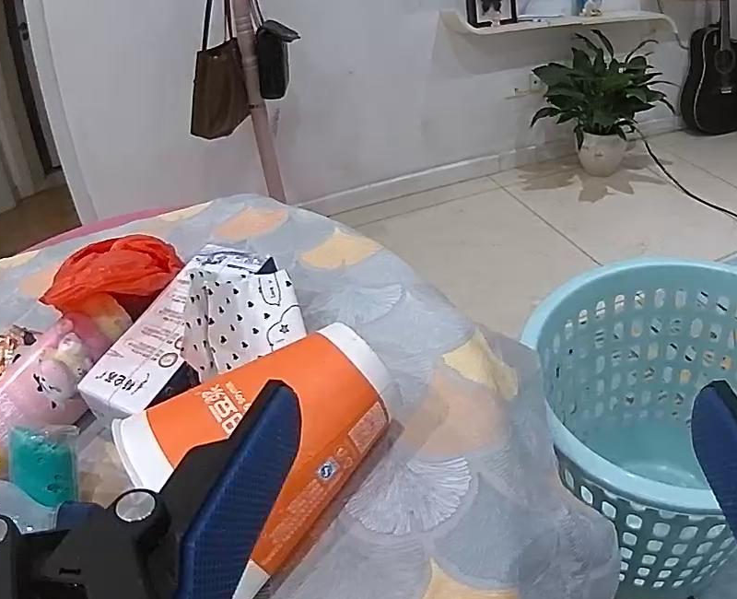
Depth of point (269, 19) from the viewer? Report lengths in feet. ~5.4 ft.
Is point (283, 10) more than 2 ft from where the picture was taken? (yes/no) Yes.
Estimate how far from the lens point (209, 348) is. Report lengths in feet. ~1.0 ft.
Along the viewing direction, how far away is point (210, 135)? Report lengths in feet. ~4.8 ft.
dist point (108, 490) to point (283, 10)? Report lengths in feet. ~5.6 ft.
